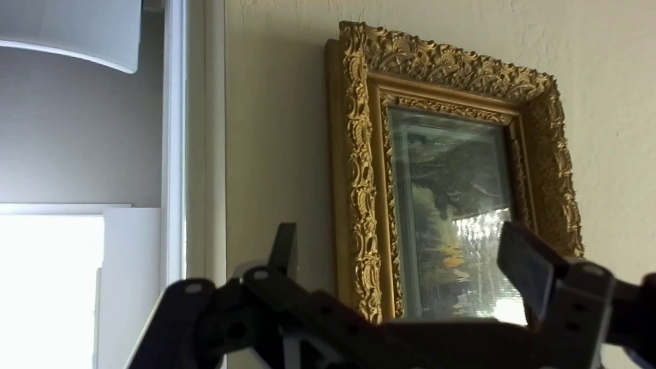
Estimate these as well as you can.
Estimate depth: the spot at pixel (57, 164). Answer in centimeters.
Roughly 166.9 cm
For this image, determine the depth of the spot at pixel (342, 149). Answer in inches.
Roughly 12.8 in
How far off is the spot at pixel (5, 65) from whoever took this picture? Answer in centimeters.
Roughly 163.3 cm
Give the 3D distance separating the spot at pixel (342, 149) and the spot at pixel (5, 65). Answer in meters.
Roughly 1.972 m
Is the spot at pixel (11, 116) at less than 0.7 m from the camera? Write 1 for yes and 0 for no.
0
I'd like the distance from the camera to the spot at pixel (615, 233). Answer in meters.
Roughly 0.549 m
